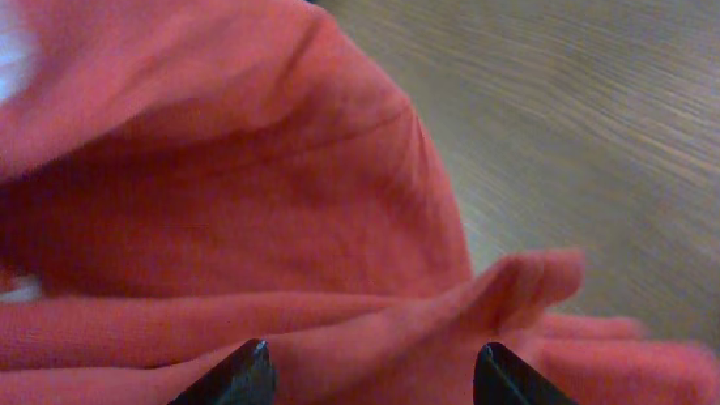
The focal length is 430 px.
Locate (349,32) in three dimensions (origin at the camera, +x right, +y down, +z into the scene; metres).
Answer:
(-0.011, -0.186, 0.465)

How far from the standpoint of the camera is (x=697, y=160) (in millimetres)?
235

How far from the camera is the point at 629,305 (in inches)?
9.56

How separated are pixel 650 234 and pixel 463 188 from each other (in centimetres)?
13.0

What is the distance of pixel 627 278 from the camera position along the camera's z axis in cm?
24.6

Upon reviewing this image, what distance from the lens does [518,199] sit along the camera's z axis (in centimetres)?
30.1

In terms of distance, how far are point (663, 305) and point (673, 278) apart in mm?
16

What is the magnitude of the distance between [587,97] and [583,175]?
55 millimetres

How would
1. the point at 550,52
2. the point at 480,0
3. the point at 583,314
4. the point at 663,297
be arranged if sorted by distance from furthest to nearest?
the point at 480,0, the point at 550,52, the point at 583,314, the point at 663,297

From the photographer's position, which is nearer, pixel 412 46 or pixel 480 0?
pixel 480 0

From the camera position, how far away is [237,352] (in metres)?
0.084

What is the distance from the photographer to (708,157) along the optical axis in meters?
0.232

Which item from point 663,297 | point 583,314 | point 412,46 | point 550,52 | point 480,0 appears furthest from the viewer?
point 412,46

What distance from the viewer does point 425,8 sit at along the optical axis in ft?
1.308

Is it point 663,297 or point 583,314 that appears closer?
point 663,297

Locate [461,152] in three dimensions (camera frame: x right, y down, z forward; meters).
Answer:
(0.082, -0.041, 0.340)

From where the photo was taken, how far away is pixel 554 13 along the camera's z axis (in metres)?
0.312

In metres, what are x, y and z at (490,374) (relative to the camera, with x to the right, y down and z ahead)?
(0.026, 0.034, 0.083)

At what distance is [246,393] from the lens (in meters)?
0.078

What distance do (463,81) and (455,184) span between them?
89 millimetres

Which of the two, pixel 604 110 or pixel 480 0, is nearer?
pixel 604 110

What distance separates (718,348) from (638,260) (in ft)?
0.186

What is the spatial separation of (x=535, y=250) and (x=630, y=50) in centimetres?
14.5
